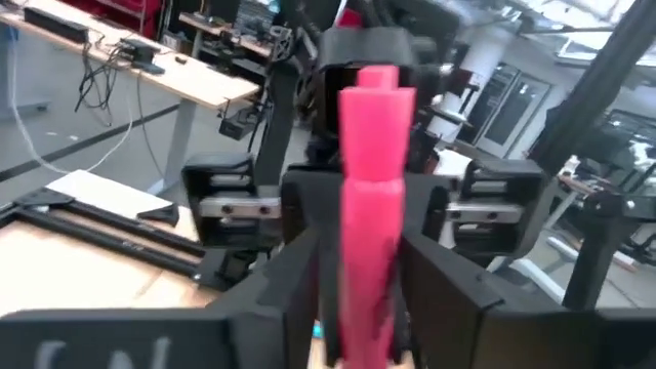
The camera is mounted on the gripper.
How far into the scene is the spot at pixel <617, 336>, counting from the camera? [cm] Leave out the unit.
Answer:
3.6
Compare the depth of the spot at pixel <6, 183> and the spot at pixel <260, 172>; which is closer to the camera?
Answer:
spot at pixel <260, 172>
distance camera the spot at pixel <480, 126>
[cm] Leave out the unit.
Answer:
438.4
